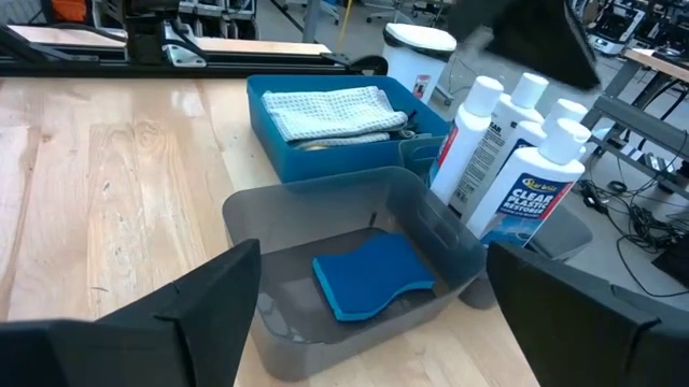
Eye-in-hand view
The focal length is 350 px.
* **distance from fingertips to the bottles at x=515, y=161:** 0.229 meters
